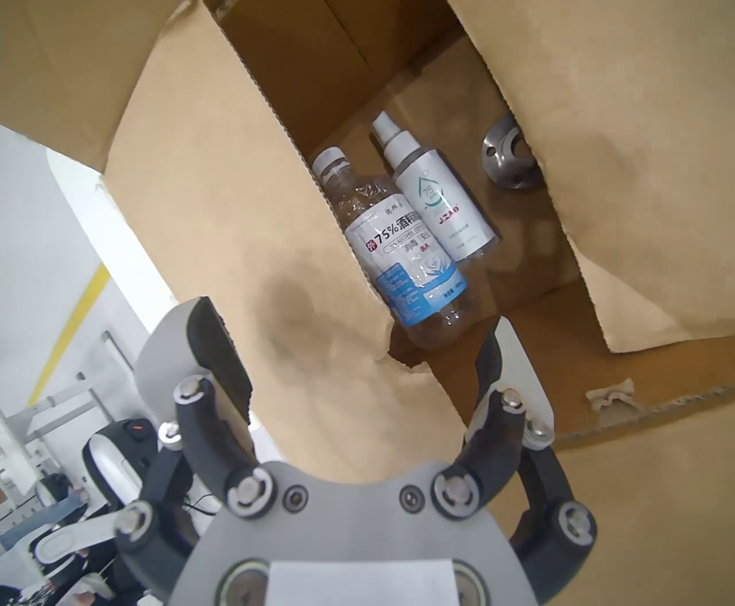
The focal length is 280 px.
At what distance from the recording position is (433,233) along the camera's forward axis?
0.696 ft

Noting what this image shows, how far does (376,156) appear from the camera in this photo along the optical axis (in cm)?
26.8

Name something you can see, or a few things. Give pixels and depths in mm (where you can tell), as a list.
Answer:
- white spray bottle (436, 200)
- blue label (402, 259): 202 mm
- round metal flange (509, 158)

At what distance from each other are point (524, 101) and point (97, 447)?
2385 millimetres

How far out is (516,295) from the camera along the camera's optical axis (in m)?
0.265

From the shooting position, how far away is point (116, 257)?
0.411 meters

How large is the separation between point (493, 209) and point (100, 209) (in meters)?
0.542

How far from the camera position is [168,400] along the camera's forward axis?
0.076 metres

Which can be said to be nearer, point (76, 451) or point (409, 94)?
point (409, 94)

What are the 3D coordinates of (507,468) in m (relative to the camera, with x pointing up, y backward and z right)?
(-0.040, -0.065, 0.037)

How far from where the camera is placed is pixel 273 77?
173 millimetres

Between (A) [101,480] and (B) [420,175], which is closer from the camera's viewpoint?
(B) [420,175]

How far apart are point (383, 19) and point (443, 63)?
8.1 centimetres

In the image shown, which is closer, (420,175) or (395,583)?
(395,583)

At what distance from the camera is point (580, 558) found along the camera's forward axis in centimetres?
5.3

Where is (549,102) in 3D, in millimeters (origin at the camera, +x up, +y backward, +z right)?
(98, -124, 93)

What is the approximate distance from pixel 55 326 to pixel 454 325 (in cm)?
285.9

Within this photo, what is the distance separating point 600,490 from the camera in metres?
0.097
